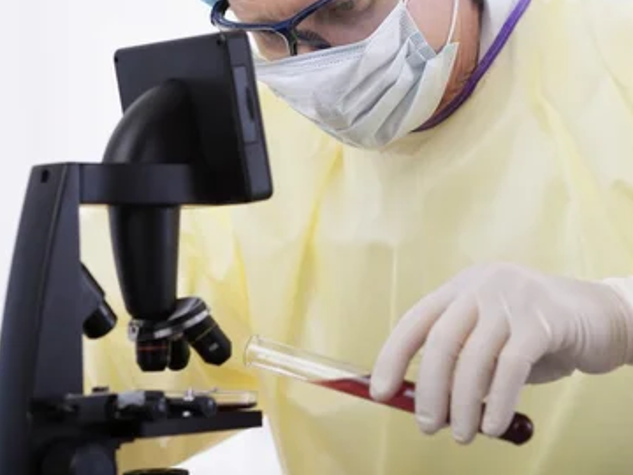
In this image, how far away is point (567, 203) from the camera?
1.38m

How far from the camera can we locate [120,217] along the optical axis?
39.6 inches

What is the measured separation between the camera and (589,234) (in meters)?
1.36

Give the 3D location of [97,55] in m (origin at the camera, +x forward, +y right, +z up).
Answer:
(2.73, -0.44, 0.37)

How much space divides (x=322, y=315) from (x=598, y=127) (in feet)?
1.22

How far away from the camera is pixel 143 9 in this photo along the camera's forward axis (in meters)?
2.70

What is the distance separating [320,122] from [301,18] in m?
0.13

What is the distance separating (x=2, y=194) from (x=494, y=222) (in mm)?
1594

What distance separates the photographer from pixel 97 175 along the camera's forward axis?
38.6 inches

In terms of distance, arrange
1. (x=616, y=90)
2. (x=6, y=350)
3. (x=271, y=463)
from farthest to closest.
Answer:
(x=271, y=463) > (x=616, y=90) > (x=6, y=350)

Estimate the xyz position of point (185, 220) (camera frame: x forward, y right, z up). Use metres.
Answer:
(1.57, -0.15, 0.02)

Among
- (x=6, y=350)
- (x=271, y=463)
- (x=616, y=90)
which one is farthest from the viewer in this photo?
(x=271, y=463)

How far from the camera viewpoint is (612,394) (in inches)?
53.0

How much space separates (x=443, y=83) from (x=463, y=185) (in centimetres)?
11

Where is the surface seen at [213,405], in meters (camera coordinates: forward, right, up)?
(0.99, -0.07, -0.12)

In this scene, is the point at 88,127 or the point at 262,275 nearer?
the point at 262,275

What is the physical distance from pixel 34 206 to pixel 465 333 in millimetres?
338

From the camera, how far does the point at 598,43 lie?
55.6 inches

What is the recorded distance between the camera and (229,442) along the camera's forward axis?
2.62 m

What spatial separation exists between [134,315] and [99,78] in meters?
1.77

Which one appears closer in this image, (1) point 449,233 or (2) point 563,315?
(2) point 563,315

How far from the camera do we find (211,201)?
40.3 inches

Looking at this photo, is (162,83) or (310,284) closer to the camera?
(162,83)
